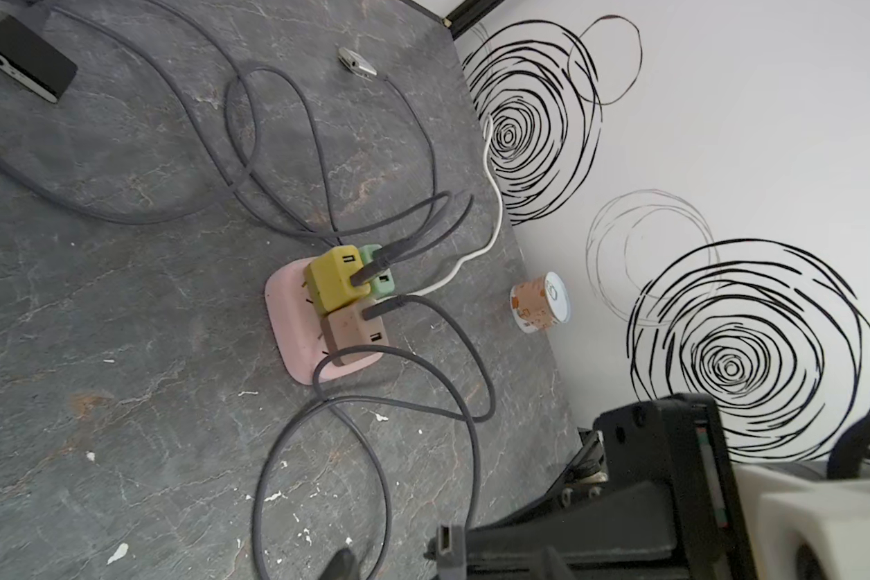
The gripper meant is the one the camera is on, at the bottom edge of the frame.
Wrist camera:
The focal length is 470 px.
How far does the plug at <330, 269> sit from the gripper fingertips? No need to be exact.
Close to 29 centimetres.
to reach the black adapter at <16, 50> the gripper should move how much each direction in its frame
No need to be exact.
The black adapter at <16, 50> is 26 centimetres left, 9 centimetres up and 25 centimetres forward.
Given the gripper's current pointing direction, how far ahead of the fingertips is the pink power strip? No need to be exact.
Looks like 26 centimetres.
Estimate how far the pink power strip sits to the left or right of the gripper tips. No need to be exact.
Approximately 12 centimetres left.
